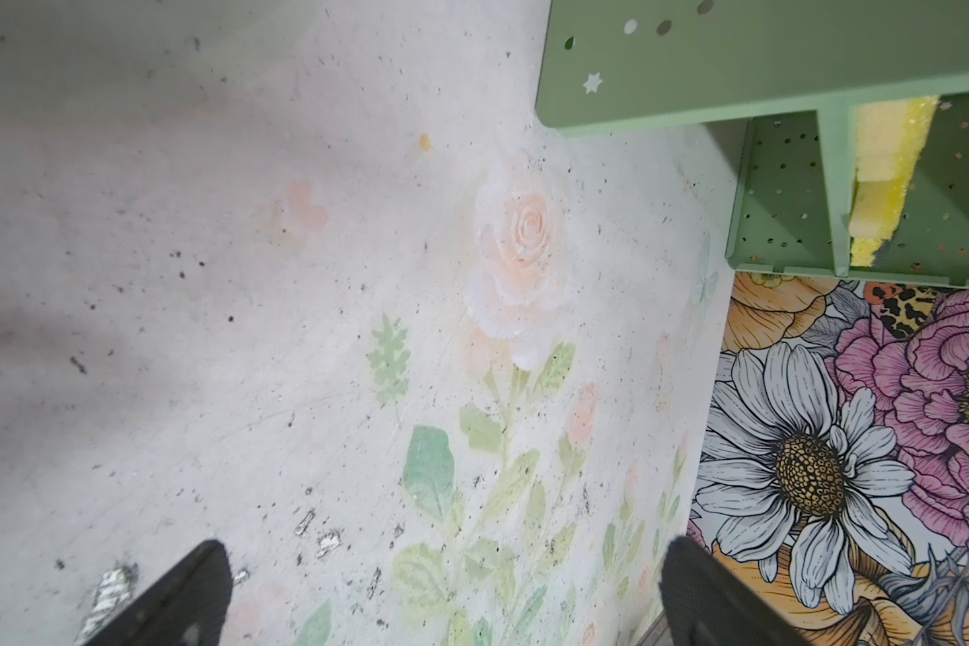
Shift needed to aim at the thick yellow sponge block near (x=894, y=123), excluding any forward motion?
Options: 0.18 m to the right and 0.07 m down | 0.18 m to the right and 0.07 m up | 0.18 m to the left and 0.07 m down | 0.18 m to the left and 0.07 m up
-> 0.18 m to the right and 0.07 m up
Along the gripper's pointing direction, would the thick yellow sponge block near (x=894, y=123) lie beyond a 0.06 m advance?
Options: No | Yes
-> Yes
